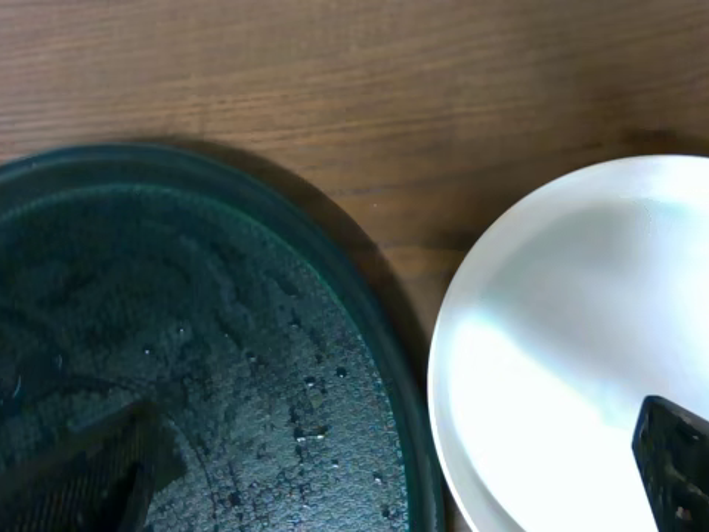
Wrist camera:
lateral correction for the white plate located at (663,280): right
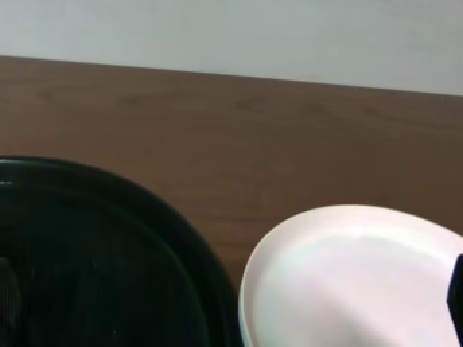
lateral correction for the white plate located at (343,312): right
